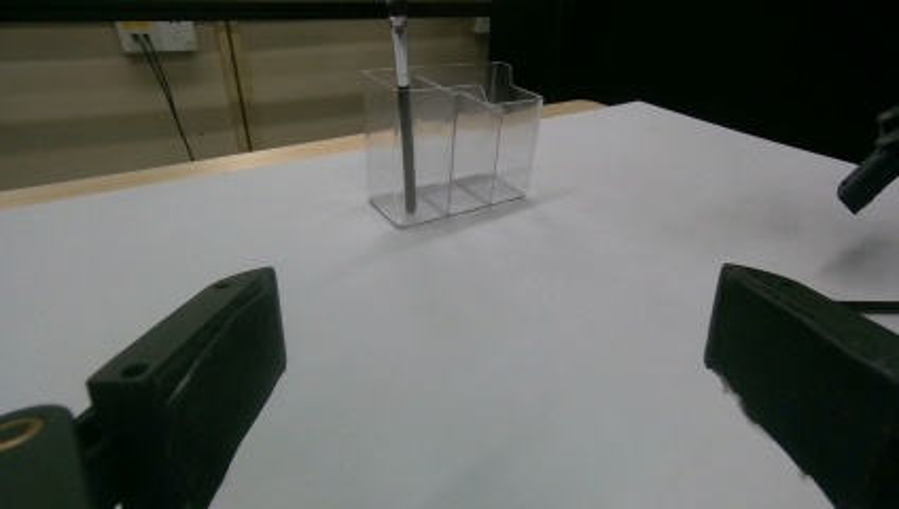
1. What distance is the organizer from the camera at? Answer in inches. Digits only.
12.6
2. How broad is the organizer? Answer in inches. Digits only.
5.2
